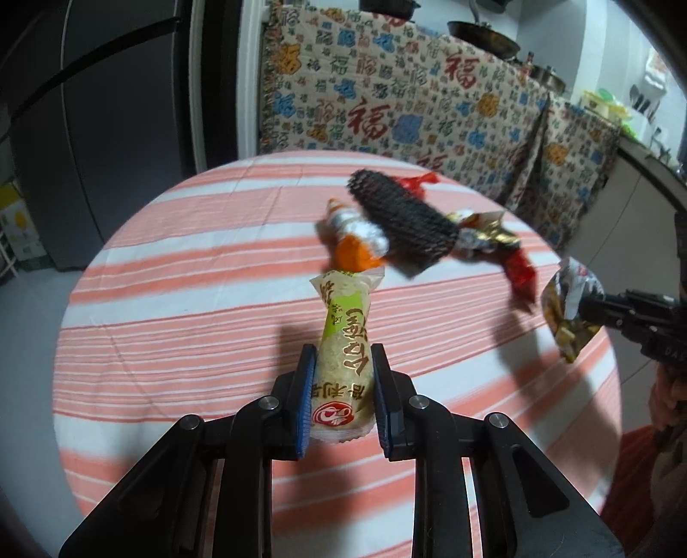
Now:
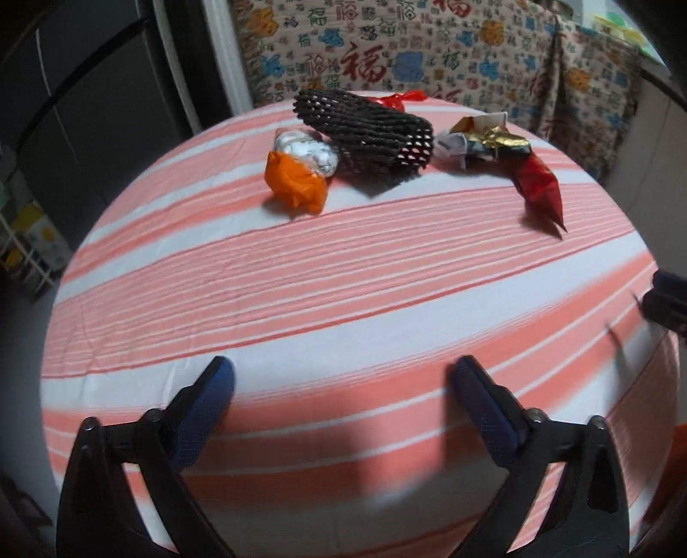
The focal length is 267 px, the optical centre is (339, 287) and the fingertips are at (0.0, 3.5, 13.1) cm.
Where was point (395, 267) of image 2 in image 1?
[436, 338]
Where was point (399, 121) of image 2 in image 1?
[440, 223]
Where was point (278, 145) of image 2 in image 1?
[336, 219]
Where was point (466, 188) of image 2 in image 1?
[472, 274]
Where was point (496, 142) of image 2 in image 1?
[495, 239]
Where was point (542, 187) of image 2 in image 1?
[525, 278]
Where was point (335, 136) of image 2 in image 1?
[388, 223]
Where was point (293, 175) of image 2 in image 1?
[362, 259]
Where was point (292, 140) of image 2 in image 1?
[351, 218]
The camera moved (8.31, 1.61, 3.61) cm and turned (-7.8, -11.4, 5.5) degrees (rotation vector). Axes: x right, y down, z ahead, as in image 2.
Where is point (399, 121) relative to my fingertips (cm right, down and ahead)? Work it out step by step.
Same point in image 1: (440, 223)
Lens distortion: significant, but it mostly cancels in the depth
With the camera's turn undone = (440, 223) rotated by (7.8, 11.4, -5.5) degrees = (504, 160)
Disparity in x = 504 - 399 = 105 px
Pixels from centre = 504 - 339 = 165 px
Depth = (focal length × move right - pixels from centre × move ahead) / disparity = (267 × 8.31 - 165 × 3.61) / 105 = (2218.77 - 595.65) / 105 = 1623.12 / 105 = 15.5 cm
Right of the camera ≈ 4.1 cm
Down from the camera ≈ -11.5 cm
Offset = (right, down, depth) - fingertips = (4.1, -11.5, 15.5) - (0.0, 3.5, 13.1) = (4.1, -15.0, 2.4) cm
Would closing now pinch that exact spot? no
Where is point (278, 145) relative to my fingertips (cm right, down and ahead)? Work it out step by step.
Same point in image 1: (336, 219)
Lens distortion: too large to triangulate
Estimated depth ≈ 17.8 cm
Right of the camera ≈ -4.7 cm
Down from the camera ≈ -10.8 cm
Offset = (right, down, depth) - fingertips = (-4.7, -10.8, 17.8) - (0.0, 3.5, 13.1) = (-4.7, -14.3, 4.7) cm
Would closing now pinch that exact spot? no
